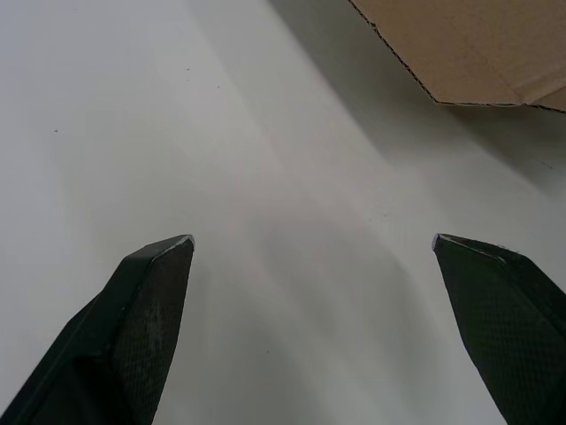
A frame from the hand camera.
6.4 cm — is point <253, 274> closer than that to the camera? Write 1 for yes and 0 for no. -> 0
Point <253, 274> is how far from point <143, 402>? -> 7 cm
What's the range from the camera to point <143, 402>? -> 7 cm
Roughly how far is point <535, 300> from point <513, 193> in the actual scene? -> 10 cm
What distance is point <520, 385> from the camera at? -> 7 cm
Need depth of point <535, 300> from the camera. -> 6 cm
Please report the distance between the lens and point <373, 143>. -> 15 cm
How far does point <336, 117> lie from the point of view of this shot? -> 16 cm
